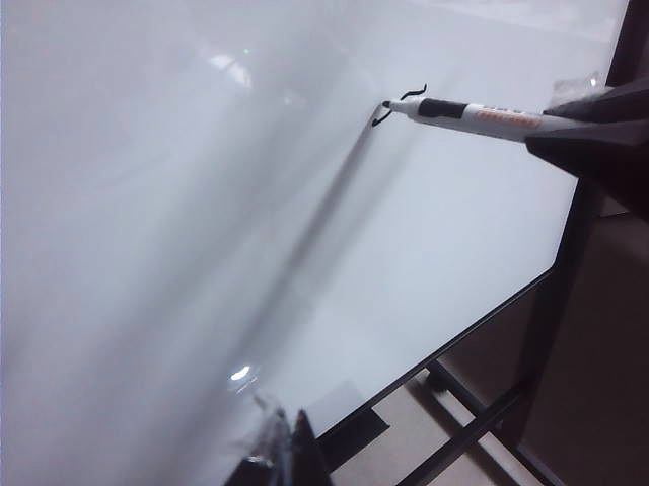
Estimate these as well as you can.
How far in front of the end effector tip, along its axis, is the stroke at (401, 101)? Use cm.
It's 22.2 centimeters.
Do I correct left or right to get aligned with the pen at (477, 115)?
For the pen at (477, 115), it's right.
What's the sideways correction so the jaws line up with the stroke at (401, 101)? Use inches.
Looks like 1.9 inches right.
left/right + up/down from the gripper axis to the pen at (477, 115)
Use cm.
It's 8.3 centimeters right and 2.1 centimeters up in the gripper's frame.
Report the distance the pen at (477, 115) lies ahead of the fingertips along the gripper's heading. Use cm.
18.1 centimeters forward.
